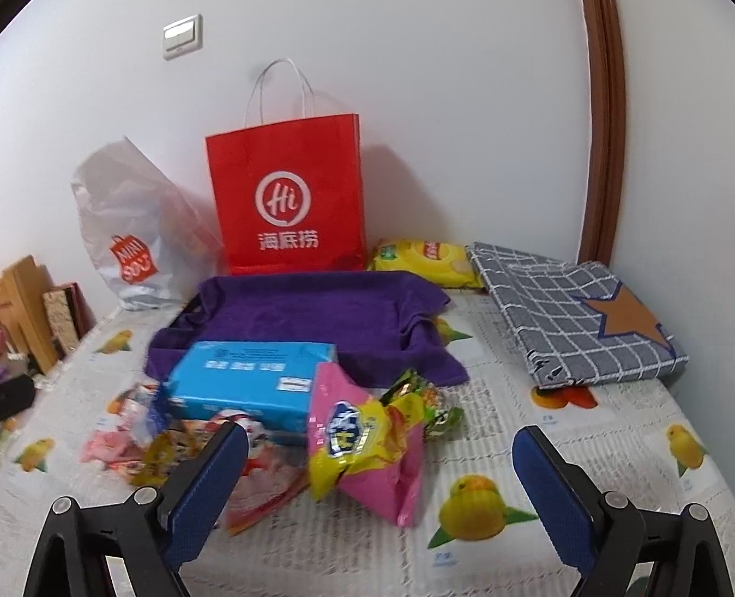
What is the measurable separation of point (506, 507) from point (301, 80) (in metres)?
0.657

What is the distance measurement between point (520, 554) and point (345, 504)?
13.6 cm

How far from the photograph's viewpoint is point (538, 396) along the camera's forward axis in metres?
0.300

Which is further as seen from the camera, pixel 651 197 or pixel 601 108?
pixel 601 108

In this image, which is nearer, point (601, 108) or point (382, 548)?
point (382, 548)

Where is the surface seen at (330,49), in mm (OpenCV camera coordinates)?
(-69, -441, 468)

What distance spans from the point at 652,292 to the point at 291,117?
27.13 inches

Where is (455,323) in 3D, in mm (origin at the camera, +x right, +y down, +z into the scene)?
(114, 32, 429)

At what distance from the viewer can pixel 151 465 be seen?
190 millimetres

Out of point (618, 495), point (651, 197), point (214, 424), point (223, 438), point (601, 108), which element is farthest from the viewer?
point (601, 108)

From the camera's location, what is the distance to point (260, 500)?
0.669ft

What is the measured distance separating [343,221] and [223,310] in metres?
0.229

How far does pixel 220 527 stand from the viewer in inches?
7.57

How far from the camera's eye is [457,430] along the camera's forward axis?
10.98 inches

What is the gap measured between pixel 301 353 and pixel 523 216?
1.678 ft

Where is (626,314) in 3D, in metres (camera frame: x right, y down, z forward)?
(0.385, 0.013, 0.393)

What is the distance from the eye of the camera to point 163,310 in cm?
51.6

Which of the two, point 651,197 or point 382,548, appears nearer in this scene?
point 382,548

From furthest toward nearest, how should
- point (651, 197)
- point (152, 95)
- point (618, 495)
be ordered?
point (152, 95) → point (651, 197) → point (618, 495)

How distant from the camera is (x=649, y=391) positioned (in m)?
0.286

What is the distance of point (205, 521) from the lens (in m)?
0.068

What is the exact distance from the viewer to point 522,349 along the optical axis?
0.353m

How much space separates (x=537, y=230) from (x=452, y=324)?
0.334 metres
